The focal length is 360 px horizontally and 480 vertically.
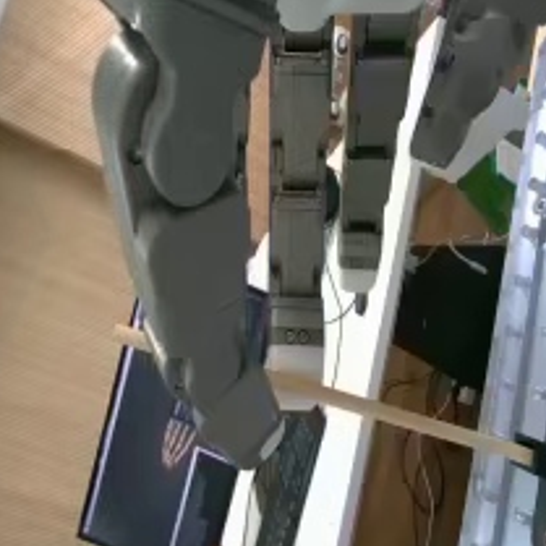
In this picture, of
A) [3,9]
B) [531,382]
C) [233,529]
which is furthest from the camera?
[3,9]

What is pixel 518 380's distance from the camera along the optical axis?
209 millimetres

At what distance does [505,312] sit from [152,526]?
0.86 meters

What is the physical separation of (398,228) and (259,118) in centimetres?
198.7

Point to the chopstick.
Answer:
[406, 416]

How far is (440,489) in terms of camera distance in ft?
4.08

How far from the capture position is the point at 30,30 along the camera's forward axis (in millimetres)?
2180

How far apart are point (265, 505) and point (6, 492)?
2.26m

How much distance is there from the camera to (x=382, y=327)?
52.0 cm

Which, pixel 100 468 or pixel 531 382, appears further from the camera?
pixel 100 468

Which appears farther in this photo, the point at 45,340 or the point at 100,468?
the point at 45,340

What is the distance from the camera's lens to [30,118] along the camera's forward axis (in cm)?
216.8

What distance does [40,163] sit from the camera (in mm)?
2375

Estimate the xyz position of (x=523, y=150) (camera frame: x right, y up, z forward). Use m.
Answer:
(0.174, 0.064, 0.242)

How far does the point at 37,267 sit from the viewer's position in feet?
7.65

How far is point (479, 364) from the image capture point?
0.65 meters

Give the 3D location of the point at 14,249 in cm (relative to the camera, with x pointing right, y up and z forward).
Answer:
(-164.7, 11.3, 231.0)

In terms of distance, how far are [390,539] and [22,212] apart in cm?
253.6
